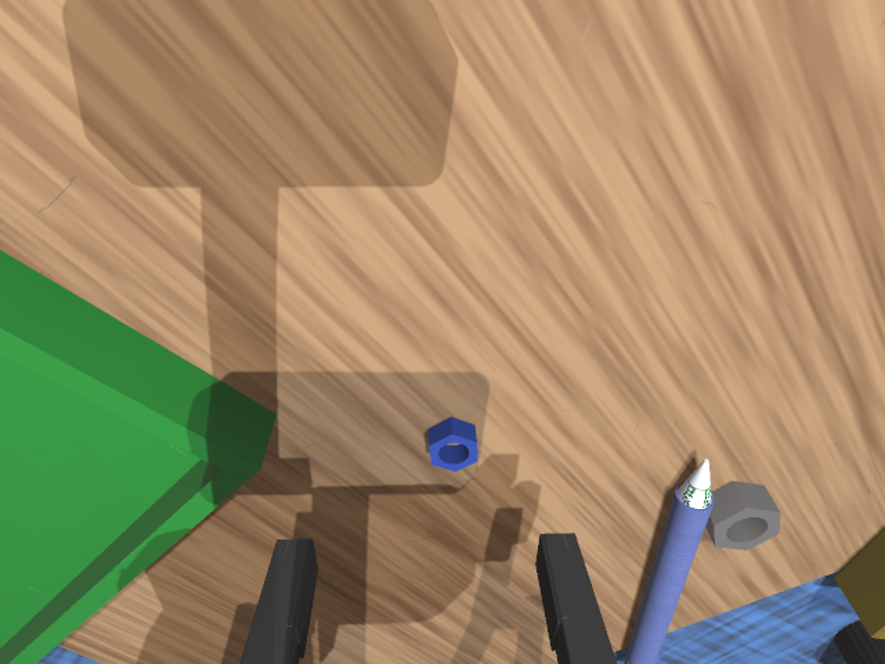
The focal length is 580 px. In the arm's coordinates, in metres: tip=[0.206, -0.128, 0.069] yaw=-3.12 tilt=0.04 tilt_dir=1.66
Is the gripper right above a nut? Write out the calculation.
Nut: pixel (452, 453)
Where the gripper would land: (425, 438)
Error right in the image ≈ 0.007 m
Error up in the image ≈ -0.003 m
Image right, in the arm's axes = (cos(yaw), sin(yaw)) = (cos(-3.12), sin(-3.12)) = (-1.000, -0.022)
Image up, in the arm's axes = (-sin(yaw), cos(yaw)) = (0.022, -1.000)
Move = error right · image right + error up · image up = 0.007 · (-1.000, -0.022) + (-0.003) · (0.022, -1.000) = (-0.007, 0.003) m
New position = tip + move = (0.206, -0.128) + (-0.007, 0.003) = (0.199, -0.125) m
Distance to move = √((-0.007)² + 0.003²) = 0.008 m
Lined up (within 0.02 m)? 0.008 < 0.02, so yes
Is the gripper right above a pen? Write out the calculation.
Pen: pixel (671, 565)
Where the gripper would land: (425, 438)
Error right in the image ≈ 0.078 m
Error up in the image ≈ -0.049 m
Image right, in the arm's axes = (cos(yaw), sin(yaw)) = (cos(-3.12), sin(-3.12)) = (-1.000, -0.022)
Image up, in the arm's axes = (-sin(yaw), cos(yaw)) = (0.022, -1.000)
Move = error right · image right + error up · image up = 0.078 · (-1.000, -0.022) + (-0.049) · (0.022, -1.000) = (-0.079, 0.047) m
New position = tip + move = (0.206, -0.128) + (-0.079, 0.047) = (0.127, -0.081) m
Distance to move = √((-0.079)² + 0.047²) = 0.092 m
Lined up (within 0.02 m)? 0.092 ≥ 0.02, so no
